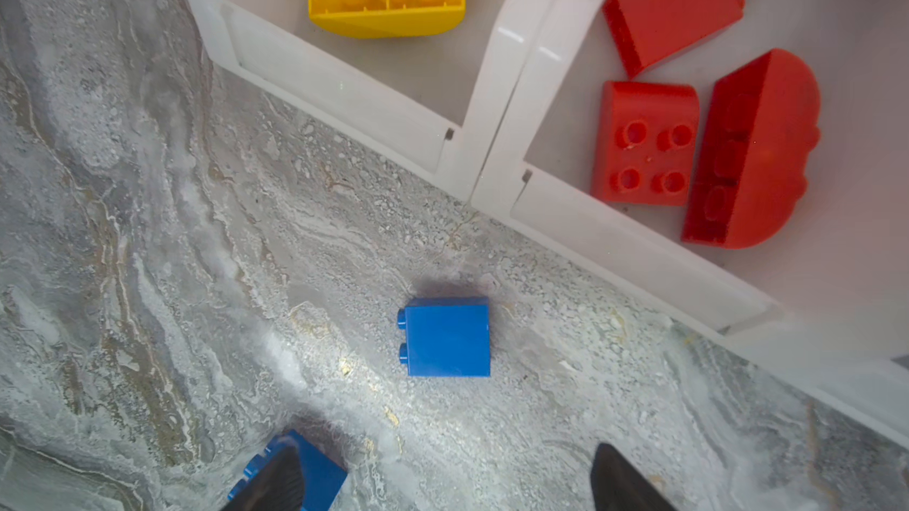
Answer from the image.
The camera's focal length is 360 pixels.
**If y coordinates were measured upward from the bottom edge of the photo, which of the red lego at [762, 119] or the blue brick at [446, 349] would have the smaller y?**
the blue brick

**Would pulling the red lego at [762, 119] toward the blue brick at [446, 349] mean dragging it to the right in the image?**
no

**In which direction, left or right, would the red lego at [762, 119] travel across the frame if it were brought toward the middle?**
left

